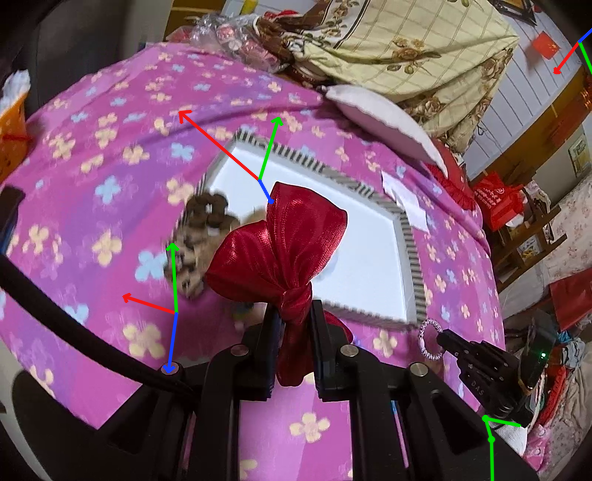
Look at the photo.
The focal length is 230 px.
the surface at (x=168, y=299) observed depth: 0.198 m
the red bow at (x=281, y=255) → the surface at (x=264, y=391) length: 0.063 m
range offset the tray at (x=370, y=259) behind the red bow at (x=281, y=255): 0.229 m
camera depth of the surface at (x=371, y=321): 0.254 m
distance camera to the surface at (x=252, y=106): 0.388 m
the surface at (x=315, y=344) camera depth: 0.082 m
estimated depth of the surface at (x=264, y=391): 0.063 m
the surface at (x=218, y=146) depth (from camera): 0.325 m
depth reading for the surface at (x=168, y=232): 0.229 m
